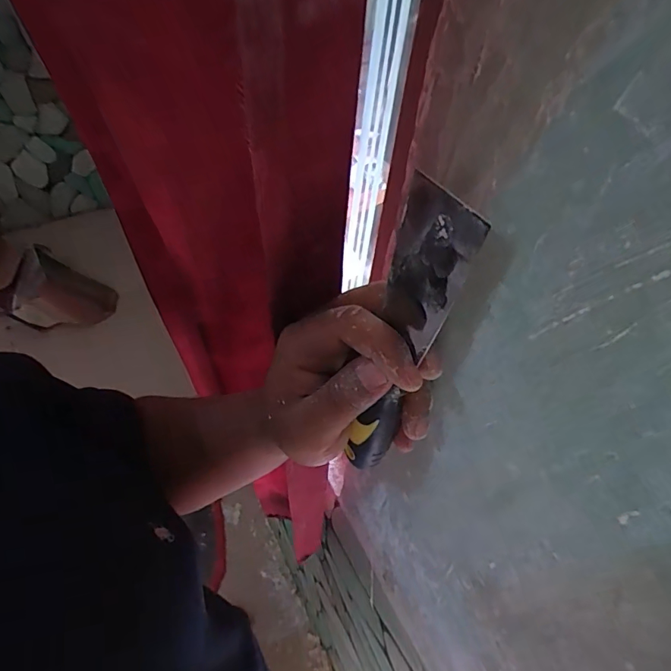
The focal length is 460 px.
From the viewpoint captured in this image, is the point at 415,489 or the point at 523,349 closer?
the point at 523,349

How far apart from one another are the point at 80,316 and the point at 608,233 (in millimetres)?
1982

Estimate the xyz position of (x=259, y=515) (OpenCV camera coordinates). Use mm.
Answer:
(-235, 560, 1443)

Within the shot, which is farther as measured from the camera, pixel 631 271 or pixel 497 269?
pixel 497 269

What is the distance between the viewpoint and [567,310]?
15.2cm

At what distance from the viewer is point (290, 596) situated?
1.34 metres

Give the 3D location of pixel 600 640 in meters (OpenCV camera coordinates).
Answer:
(0.113, 0.130, 0.198)

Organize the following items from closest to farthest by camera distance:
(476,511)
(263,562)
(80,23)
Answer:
(80,23), (476,511), (263,562)

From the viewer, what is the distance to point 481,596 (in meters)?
0.28

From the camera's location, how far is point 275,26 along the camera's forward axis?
4.67 inches

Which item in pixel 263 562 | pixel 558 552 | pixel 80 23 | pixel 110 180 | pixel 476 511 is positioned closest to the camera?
pixel 80 23

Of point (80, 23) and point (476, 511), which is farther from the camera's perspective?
point (476, 511)

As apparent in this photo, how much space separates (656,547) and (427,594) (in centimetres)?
26.2

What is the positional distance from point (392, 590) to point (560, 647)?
0.27 meters

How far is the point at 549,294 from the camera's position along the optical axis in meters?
0.16

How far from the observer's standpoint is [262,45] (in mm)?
121

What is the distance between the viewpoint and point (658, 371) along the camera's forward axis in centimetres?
13.2

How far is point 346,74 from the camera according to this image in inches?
5.61

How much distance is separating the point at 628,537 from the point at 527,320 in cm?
8.4

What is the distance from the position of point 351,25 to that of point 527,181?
0.232 ft

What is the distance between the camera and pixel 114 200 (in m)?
0.32

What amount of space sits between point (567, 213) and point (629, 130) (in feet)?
0.09

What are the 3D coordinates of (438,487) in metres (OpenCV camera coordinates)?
(0.064, 0.094, 0.287)
